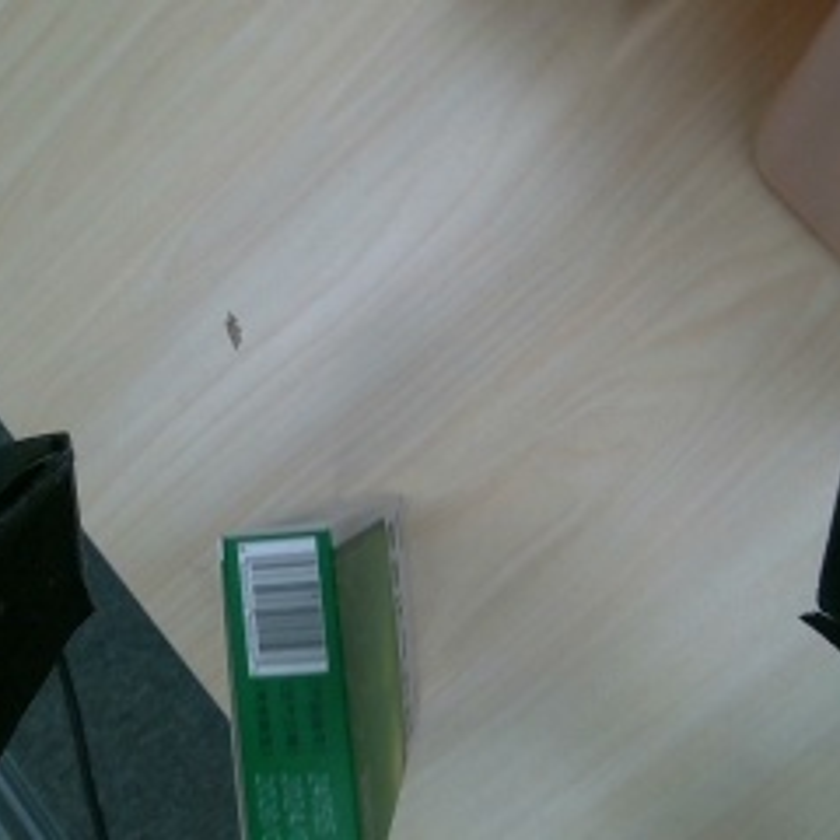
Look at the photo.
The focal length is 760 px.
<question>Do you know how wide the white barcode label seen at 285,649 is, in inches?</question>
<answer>Probably around 0.7 in.</answer>
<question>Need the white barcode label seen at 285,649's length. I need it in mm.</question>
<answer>around 31 mm</answer>
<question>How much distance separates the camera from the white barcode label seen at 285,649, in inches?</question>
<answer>Depth: 7.0 in.</answer>
